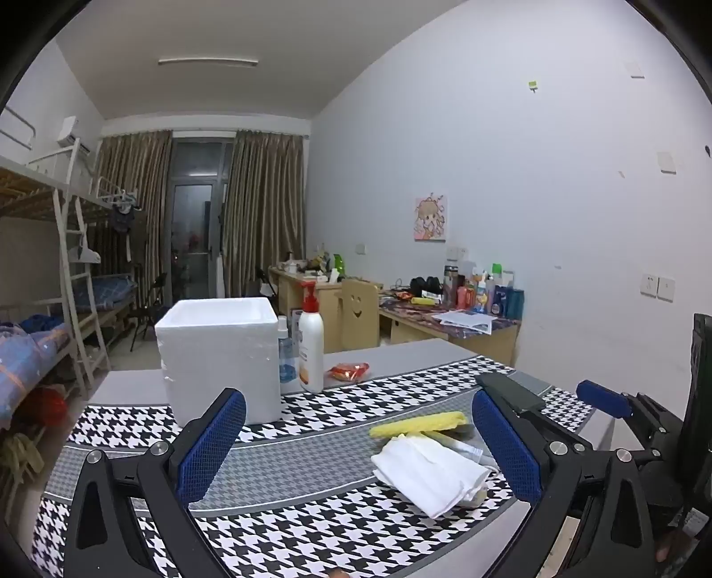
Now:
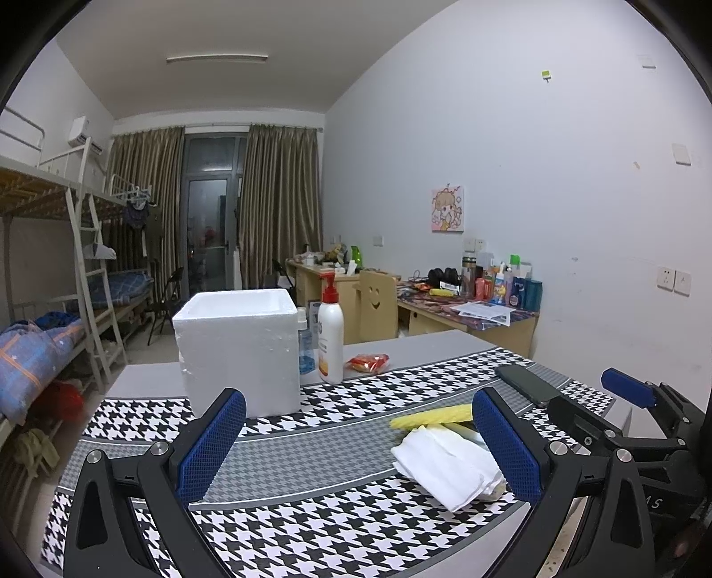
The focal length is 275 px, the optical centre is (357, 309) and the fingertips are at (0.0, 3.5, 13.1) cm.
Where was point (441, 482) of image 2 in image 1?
[423, 489]
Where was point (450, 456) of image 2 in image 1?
[431, 464]
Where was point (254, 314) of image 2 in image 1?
[236, 323]
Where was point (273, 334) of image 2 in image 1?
[253, 342]
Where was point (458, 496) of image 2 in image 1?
[439, 503]
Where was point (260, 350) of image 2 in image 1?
[242, 358]
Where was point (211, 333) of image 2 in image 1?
[193, 341]
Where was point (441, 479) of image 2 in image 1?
[423, 486]
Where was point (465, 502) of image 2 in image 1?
[445, 508]
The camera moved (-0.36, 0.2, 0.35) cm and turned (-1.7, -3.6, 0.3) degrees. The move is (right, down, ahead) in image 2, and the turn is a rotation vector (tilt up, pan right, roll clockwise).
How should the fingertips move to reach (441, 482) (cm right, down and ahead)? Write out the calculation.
In image 1: (423, 489)
Lens distortion: too large to triangulate
Depth by eye: about 21.6 cm
Right of the camera: about 8.0 cm
Down from the camera: about 16.6 cm
Offset = (right, down, depth) - fingertips = (8.0, 16.6, 21.6) - (0.0, 3.5, 13.1) = (8.0, 13.1, 8.5) cm
Between the fingers? no
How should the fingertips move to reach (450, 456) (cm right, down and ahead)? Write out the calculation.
In image 1: (431, 464)
Lens distortion: too large to triangulate
Depth by eye: about 23.7 cm
Right of the camera: about 9.3 cm
Down from the camera: about 14.9 cm
Offset = (right, down, depth) - fingertips = (9.3, 14.9, 23.7) - (0.0, 3.5, 13.1) = (9.3, 11.4, 10.6) cm
Between the fingers? no
